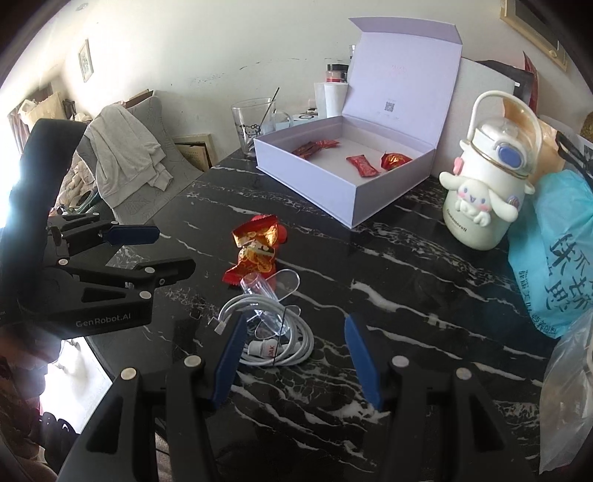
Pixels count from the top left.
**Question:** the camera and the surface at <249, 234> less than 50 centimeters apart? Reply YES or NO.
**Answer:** YES.

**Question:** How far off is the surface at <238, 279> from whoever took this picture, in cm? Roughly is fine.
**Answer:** It's roughly 22 centimeters from the lens.

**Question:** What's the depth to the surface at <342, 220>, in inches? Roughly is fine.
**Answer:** 11 inches from the camera.

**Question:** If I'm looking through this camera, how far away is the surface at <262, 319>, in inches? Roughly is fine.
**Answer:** The camera is 7 inches from the surface at <262, 319>.

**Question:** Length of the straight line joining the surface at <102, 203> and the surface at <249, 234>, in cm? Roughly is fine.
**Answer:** Roughly 88 centimeters in a straight line.

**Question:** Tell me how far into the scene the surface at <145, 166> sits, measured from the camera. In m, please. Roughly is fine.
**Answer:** Around 0.72 meters.

